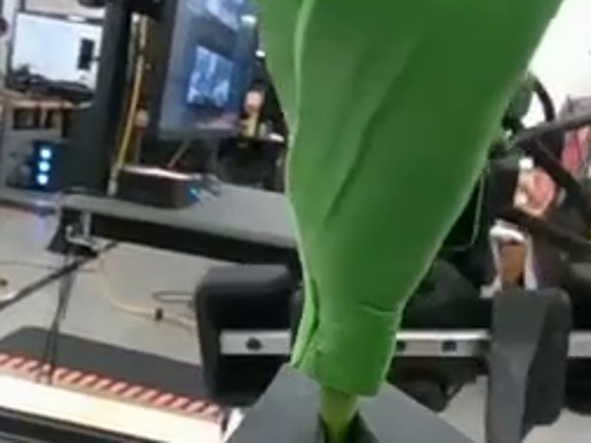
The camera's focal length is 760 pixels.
The point at (125, 235) is how far from the camera, in m? -> 1.30 m.
In the actual world, the point at (453, 162) is how far from the point at (59, 43), in m? -> 5.91 m.
Please tell me the depth of the point at (453, 162) as seen from the camera. Report lengths in m. -> 0.08 m.
Which one is less deep in the scene, the point at (343, 80) or the point at (186, 357)? -> The point at (343, 80).
Please tell me the depth of the point at (59, 43) as seen from the camera. Report lengths in m. -> 5.58 m.
Looking at this photo, what's the depth of the point at (118, 296), in m? -> 4.20 m.
The point at (472, 237) is how far from the camera, in m? -> 0.31 m.
